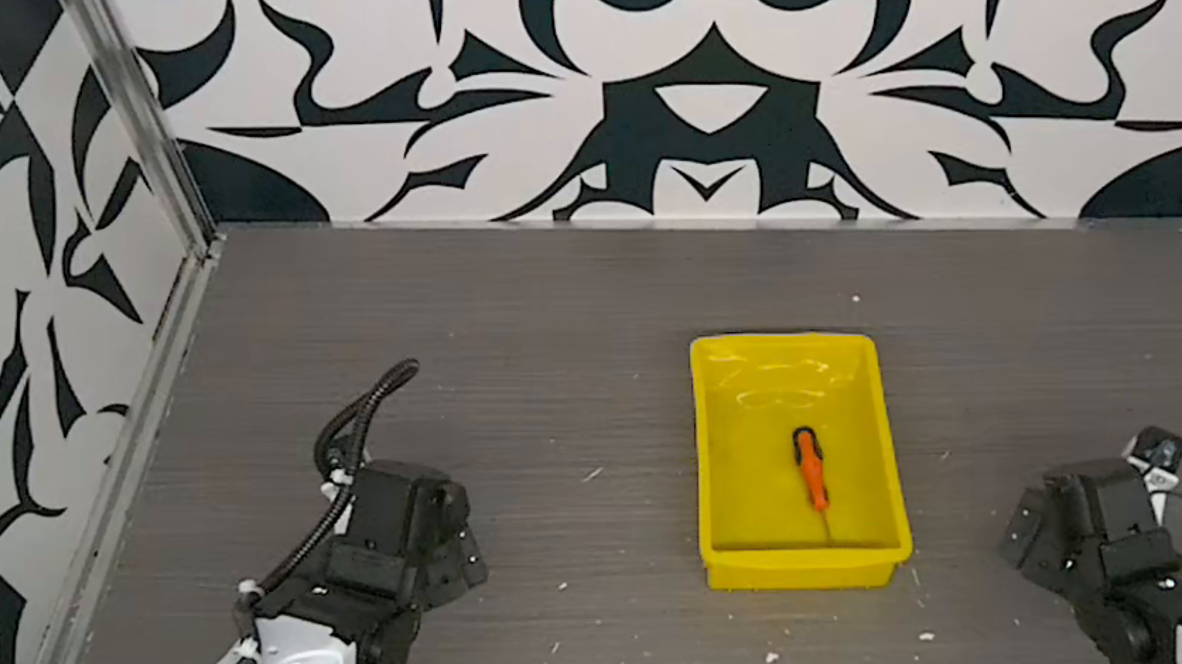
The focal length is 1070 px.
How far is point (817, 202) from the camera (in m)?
1.267
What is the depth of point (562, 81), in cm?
113.6
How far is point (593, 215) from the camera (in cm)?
127.2
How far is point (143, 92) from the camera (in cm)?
111.5
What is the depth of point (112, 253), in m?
1.096
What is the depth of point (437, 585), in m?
0.818
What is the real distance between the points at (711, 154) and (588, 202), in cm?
16.3
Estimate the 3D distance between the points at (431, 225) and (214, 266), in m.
0.249
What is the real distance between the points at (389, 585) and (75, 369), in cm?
53.1
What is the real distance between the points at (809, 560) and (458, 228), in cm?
60.2
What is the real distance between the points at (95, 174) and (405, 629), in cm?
66.0
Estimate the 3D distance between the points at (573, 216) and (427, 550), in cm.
62.8
